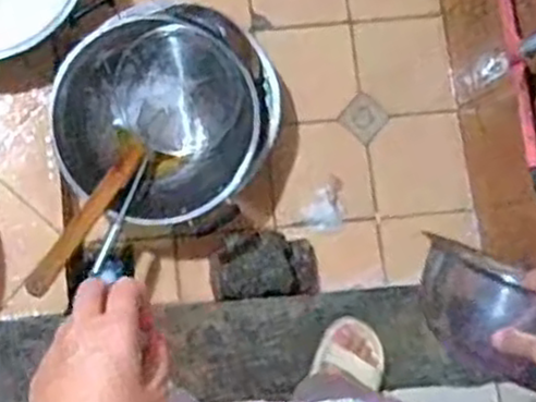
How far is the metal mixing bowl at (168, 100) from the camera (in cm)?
139.8
